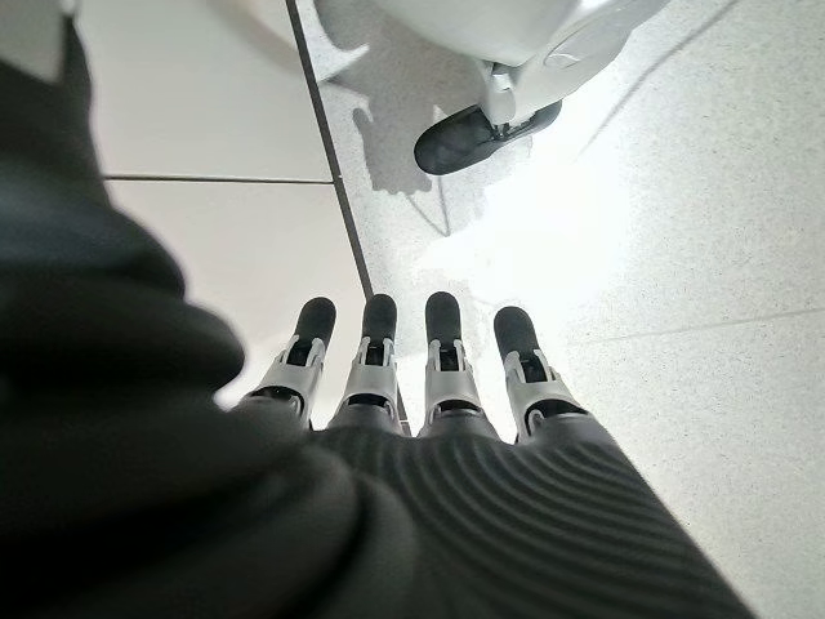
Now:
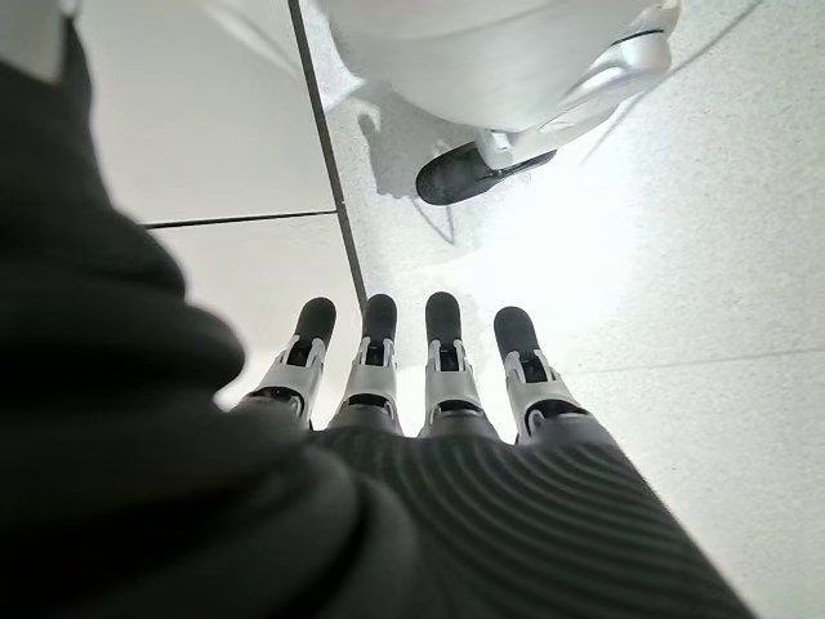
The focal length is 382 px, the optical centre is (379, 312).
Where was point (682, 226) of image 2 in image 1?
[690, 185]
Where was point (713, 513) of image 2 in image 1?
[726, 479]
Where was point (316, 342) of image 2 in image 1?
on the gripper
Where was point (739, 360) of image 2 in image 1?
[750, 322]
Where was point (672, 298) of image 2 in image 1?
[681, 261]
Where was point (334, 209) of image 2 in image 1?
[331, 180]
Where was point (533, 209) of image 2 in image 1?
[536, 175]
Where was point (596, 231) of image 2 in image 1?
[602, 195]
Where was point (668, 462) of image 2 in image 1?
[679, 429]
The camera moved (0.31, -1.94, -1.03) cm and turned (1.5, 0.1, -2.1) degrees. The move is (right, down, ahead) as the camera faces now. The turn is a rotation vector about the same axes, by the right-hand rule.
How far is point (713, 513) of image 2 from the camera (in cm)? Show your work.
In image 1: (726, 479)
Lens distortion: small
Corrected for the turn = (726, 479) rotated by (-1.5, -0.1, 2.1) degrees = (722, 504)
Parallax in x = 722 - 713 = 9 px, too small to triangulate
Depth by eye ≈ 52.8 cm
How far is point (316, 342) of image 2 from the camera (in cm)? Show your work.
In image 1: it moves with the camera, so can't triangulate
Depth by eye ≈ 12.5 cm
